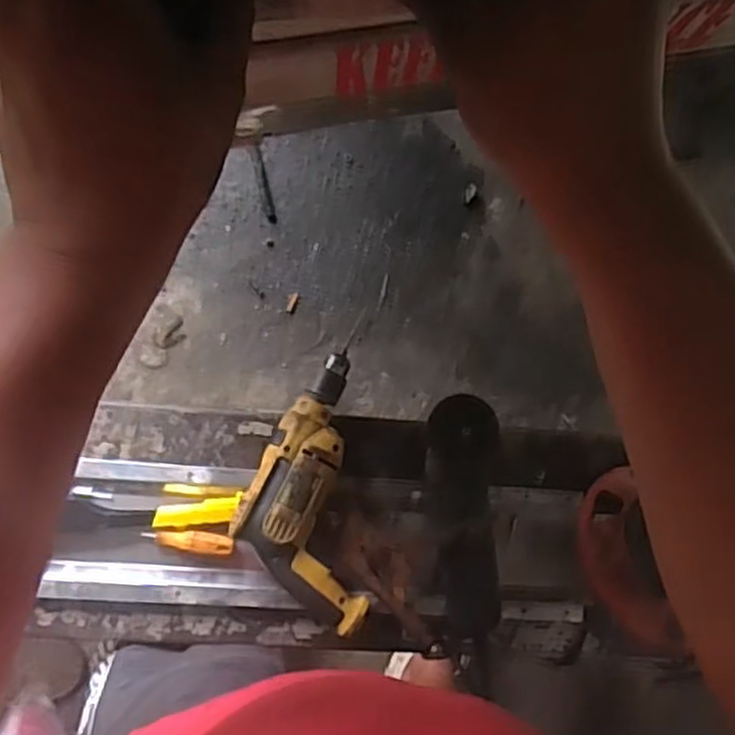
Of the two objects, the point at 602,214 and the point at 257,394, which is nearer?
the point at 602,214

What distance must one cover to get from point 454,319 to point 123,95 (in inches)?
45.30

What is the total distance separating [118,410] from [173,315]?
508mm

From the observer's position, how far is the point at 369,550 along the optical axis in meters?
0.85

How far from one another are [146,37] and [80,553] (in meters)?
0.72

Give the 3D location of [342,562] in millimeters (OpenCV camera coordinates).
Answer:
(-28, 222, 848)

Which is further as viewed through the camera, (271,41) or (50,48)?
(271,41)

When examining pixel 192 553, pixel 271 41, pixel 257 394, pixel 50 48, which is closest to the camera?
pixel 50 48

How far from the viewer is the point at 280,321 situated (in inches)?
53.60

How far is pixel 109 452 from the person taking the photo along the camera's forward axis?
0.85 meters

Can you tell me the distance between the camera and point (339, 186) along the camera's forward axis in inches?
54.47

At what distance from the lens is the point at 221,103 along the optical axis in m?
0.29

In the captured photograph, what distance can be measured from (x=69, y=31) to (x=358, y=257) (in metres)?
1.15

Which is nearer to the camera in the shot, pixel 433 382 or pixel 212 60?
pixel 212 60

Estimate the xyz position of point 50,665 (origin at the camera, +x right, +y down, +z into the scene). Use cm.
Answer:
(-51.6, 48.5, 121.4)

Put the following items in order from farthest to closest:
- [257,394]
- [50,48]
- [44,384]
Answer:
[257,394], [44,384], [50,48]

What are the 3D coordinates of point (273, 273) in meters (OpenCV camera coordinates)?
(-0.173, -0.173, 1.367)

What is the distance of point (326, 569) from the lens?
0.82 m

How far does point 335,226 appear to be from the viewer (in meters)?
1.38

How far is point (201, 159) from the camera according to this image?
0.28m

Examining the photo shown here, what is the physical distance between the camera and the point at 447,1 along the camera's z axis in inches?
11.40

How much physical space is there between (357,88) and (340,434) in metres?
0.46

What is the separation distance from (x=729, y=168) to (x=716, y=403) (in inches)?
50.02
